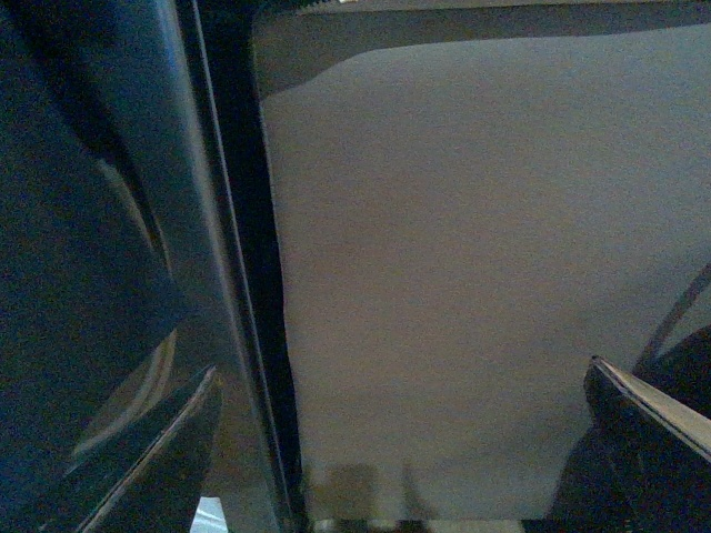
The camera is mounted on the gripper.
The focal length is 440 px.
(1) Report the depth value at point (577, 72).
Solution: 22.1cm
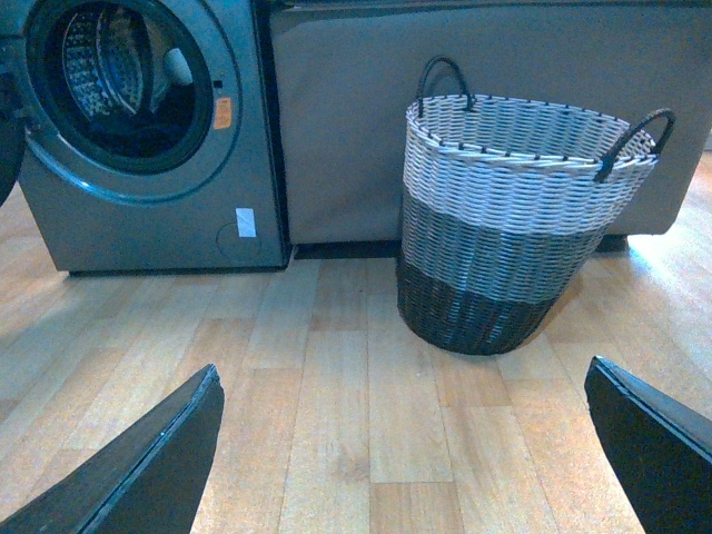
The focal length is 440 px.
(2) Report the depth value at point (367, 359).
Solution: 87.4cm
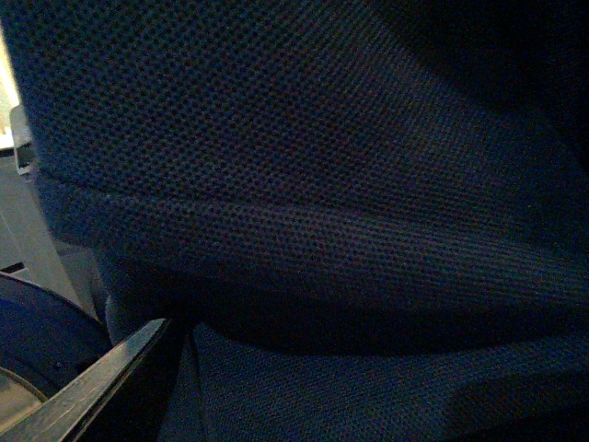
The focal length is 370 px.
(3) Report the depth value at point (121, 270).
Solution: 8.3cm
